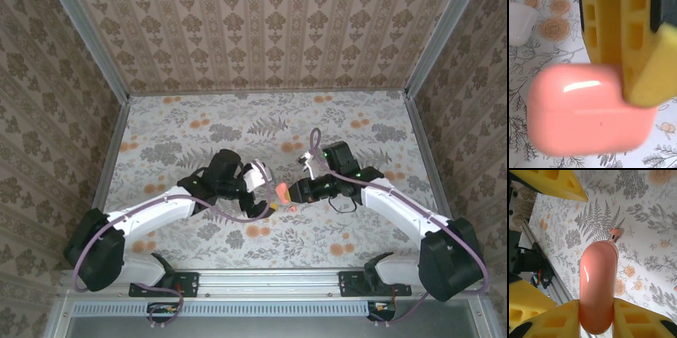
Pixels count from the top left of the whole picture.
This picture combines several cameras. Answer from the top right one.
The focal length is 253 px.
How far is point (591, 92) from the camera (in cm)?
10.0
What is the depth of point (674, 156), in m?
0.243
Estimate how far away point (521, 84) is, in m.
0.277
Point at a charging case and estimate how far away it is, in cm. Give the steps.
Location: (586, 108)
Edges: (527, 111), (633, 107)
Size in the image = sqrt((633 - 527)^2 + (111 - 107)^2) = 106 px
Actual size: about 4.4 cm
Depth = focal length * actual size / size in the image = 253 * 4.4 / 106 = 10.5 cm
